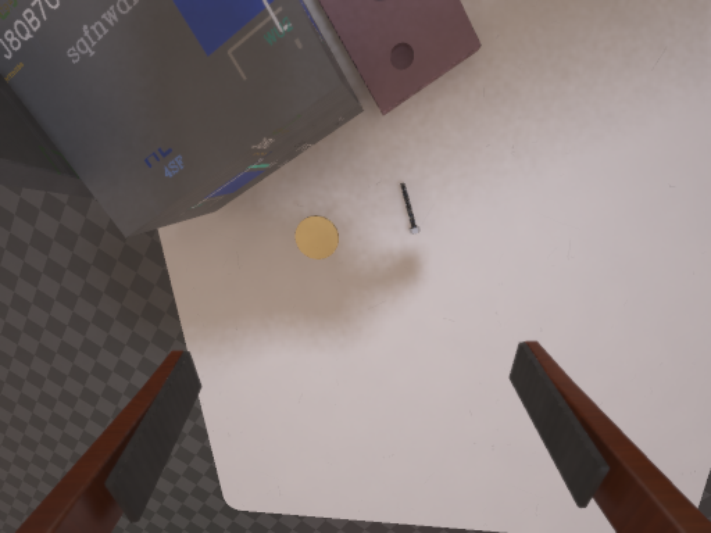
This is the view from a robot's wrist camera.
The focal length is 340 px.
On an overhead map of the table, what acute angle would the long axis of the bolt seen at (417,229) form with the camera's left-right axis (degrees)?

72 degrees.

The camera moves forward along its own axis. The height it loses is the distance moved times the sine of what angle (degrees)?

71 degrees.

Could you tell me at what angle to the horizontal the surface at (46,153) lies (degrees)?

68 degrees.

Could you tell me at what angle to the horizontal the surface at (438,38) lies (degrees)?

0 degrees.

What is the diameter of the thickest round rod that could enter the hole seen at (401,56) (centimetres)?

1 centimeter.

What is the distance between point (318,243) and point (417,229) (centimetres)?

5 centimeters.

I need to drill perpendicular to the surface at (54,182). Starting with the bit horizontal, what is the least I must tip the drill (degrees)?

0 degrees.

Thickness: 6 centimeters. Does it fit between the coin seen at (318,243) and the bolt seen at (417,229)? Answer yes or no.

No.

